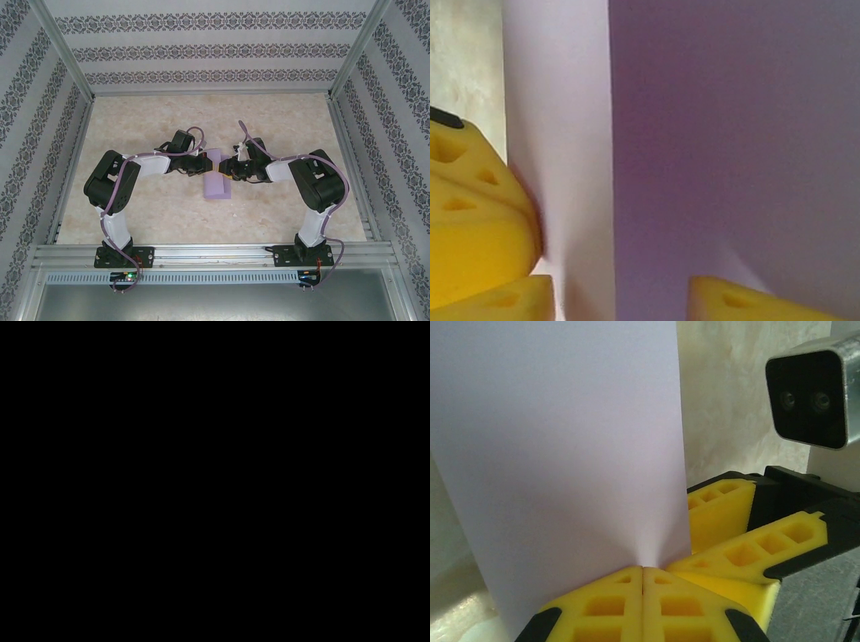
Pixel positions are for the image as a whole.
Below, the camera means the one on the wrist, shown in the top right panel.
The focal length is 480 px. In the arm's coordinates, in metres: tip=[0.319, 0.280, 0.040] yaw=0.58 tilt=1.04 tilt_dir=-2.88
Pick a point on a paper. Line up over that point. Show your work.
Paper: at (779, 65)
Going straight down, the gripper lands at: (729, 262)
Gap right in the image ≈ 0.014 m
Gap up in the image ≈ 0.045 m
Image right, in the arm's axes = (cos(yaw), sin(yaw)) = (cos(0.58), sin(0.58)) = (0.836, 0.548)
Image up, in the arm's axes = (-sin(yaw), cos(yaw)) = (-0.548, 0.836)
Move = gap right * image right + gap up * image up = 0.014 * (0.836, 0.548) + 0.045 * (-0.548, 0.836) = (-0.013, 0.045) m
Target = tip + move = (0.319, 0.280) + (-0.013, 0.045) = (0.306, 0.325) m
Distance to move = sqrt((-0.013)^2 + 0.045^2) = 0.047 m
Lined up to begin with (within 0.02 m)? 0.047 >= 0.02, so no
